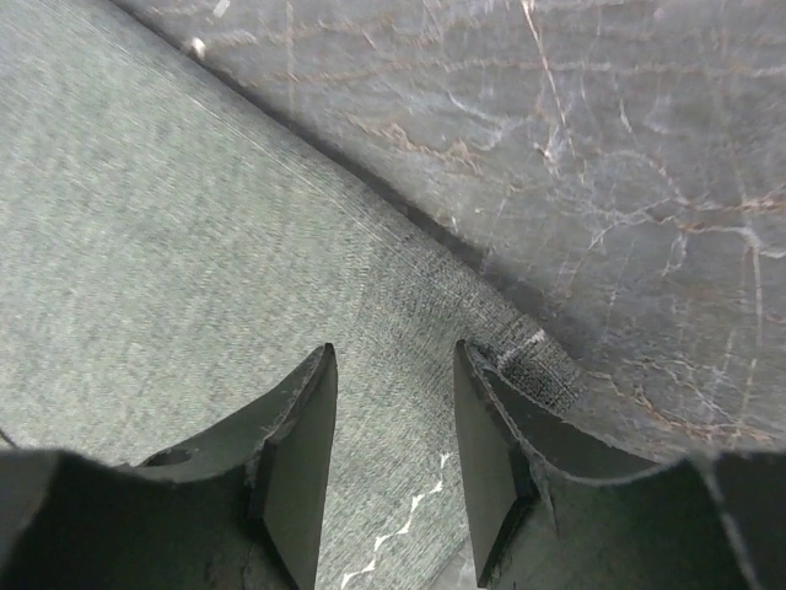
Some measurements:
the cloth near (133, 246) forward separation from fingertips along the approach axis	3.1 in.
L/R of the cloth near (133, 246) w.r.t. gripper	Left.
